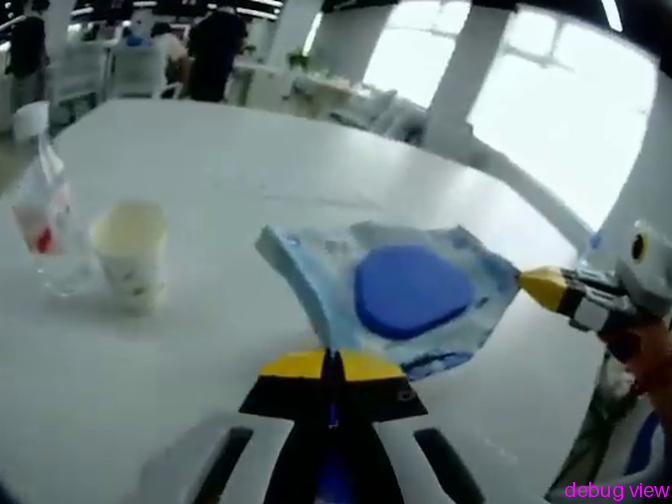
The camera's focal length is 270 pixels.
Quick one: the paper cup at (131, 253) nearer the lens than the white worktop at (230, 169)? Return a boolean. True
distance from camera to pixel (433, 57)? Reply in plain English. 101.8 inches, roughly.
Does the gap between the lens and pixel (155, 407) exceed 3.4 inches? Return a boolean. True
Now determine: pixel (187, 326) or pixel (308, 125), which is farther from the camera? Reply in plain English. Pixel (308, 125) sits farther back.
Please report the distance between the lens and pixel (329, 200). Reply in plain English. About 18.1 inches from the camera.
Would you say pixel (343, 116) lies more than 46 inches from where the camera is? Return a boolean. True
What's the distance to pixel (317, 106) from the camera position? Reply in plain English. I'd estimate 124.0 inches.
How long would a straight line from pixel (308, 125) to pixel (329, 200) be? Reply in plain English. That's roughly 20.4 inches.
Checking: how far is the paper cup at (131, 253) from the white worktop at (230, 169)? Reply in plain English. 12.8 inches
